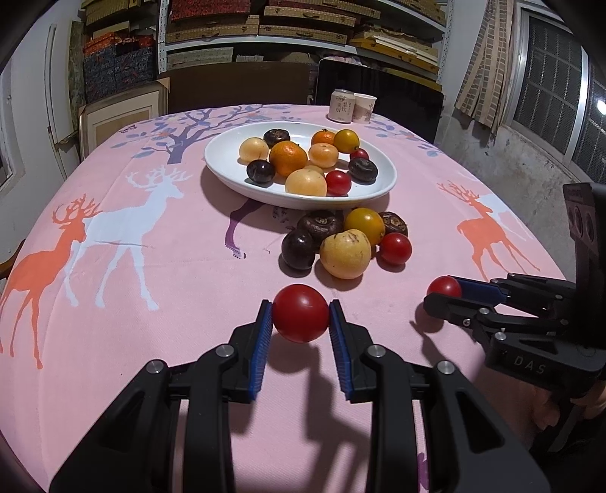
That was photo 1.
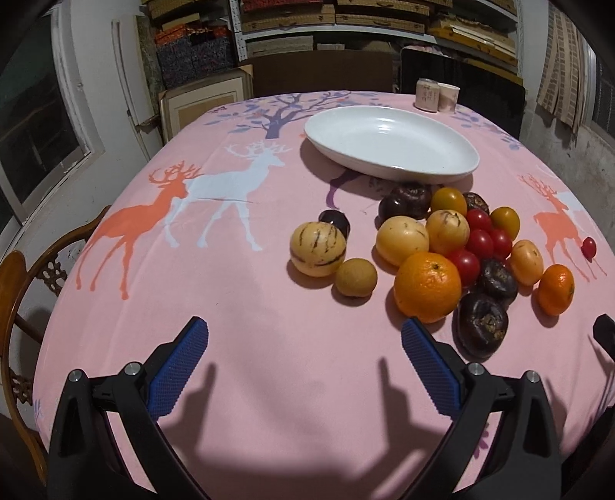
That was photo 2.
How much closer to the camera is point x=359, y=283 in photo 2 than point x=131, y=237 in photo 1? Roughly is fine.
4 cm.

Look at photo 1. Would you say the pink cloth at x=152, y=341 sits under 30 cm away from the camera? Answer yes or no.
Yes.

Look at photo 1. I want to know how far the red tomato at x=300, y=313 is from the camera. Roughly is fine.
11 cm.

